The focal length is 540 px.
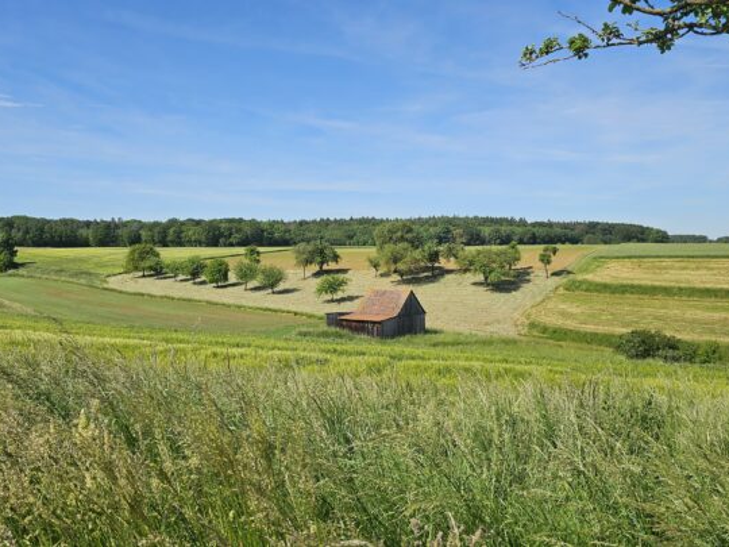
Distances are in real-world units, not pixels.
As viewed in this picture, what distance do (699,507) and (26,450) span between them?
372 cm

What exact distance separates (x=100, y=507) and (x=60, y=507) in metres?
0.24

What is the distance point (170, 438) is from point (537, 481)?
2813 mm

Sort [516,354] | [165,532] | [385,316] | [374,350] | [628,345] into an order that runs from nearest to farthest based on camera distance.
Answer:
[165,532]
[374,350]
[516,354]
[628,345]
[385,316]

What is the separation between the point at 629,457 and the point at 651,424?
1583 mm

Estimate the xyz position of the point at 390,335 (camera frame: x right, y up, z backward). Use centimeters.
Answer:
(261, -609, -5310)

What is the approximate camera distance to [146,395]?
4433 millimetres

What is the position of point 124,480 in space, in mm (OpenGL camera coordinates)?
(-1147, -990, -2606)

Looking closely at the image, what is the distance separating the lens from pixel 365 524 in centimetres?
307

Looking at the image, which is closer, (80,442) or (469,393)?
(80,442)

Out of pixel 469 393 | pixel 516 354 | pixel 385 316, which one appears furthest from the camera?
pixel 385 316

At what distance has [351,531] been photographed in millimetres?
2169

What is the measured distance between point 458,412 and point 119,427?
2816 millimetres

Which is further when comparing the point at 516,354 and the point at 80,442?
the point at 516,354

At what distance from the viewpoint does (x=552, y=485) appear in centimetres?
329

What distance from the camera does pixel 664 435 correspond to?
4389 millimetres

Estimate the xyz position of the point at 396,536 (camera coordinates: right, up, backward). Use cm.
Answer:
(18, -147, -301)

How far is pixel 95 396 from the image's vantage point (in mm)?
4767

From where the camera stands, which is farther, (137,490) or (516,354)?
(516,354)

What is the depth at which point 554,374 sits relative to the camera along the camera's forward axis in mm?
12579

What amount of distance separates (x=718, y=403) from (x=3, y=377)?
6.75 metres

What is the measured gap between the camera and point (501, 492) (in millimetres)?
3210

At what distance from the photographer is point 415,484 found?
323 centimetres
